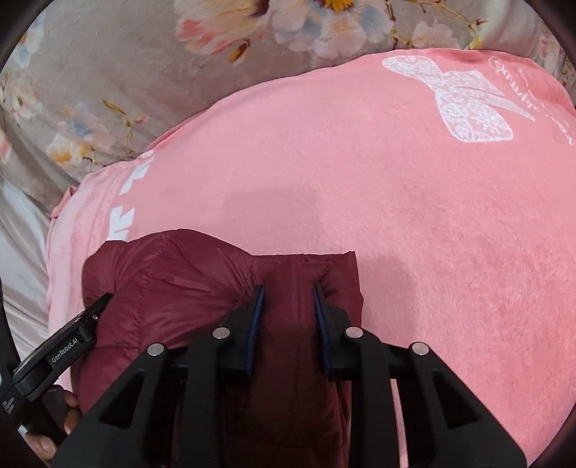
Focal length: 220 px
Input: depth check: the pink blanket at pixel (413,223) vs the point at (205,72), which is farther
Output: The farther one is the point at (205,72).
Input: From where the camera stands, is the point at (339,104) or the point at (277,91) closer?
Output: The point at (339,104) is the nearer one.
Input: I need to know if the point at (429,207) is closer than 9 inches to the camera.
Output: Yes
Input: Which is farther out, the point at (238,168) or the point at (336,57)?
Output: Farther: the point at (336,57)
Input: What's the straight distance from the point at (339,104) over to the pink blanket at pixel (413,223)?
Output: The distance is about 7 inches.
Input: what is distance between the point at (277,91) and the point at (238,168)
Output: About 6 inches apart.
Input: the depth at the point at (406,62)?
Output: 11 inches or so.
